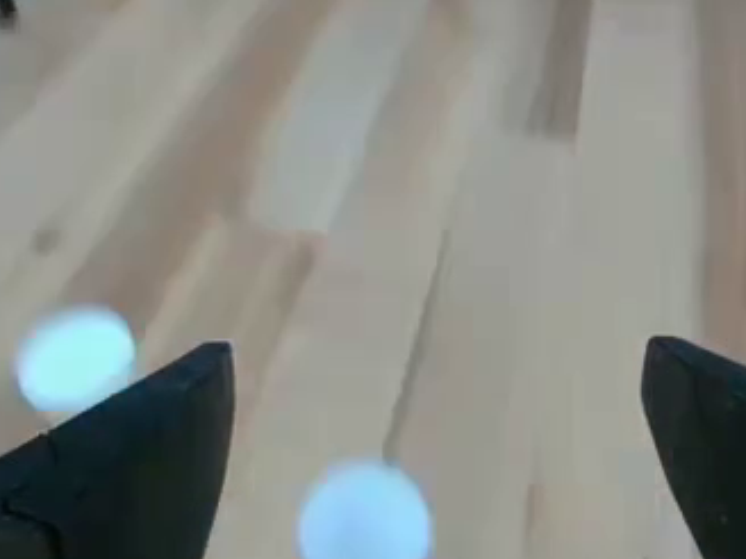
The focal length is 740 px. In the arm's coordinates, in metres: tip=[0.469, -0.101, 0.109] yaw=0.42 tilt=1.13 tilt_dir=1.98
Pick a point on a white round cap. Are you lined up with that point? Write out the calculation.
White round cap: pixel (367, 535)
Spot straight below the gripper: (414, 519)
Error right in the image ≈ -0.009 m
Error up in the image ≈ -0.003 m
Image right, in the arm's axes = (cos(yaw), sin(yaw)) = (cos(0.42), sin(0.42)) = (0.913, 0.408)
Image up, in the arm's axes = (-sin(yaw), cos(yaw)) = (-0.408, 0.913)
Move = error right * image right + error up * image up = -0.009 * (0.913, 0.408) + (-0.003) * (-0.408, 0.913) = (-0.007, -0.006) m
New position = tip + move = (0.469, -0.101) + (-0.007, -0.006) = (0.462, -0.107) m
Length of the move = sqrt((-0.007)^2 + (-0.006)^2) = 0.009 m
Lined up (within 0.02 m)? 0.009 < 0.02, so yes
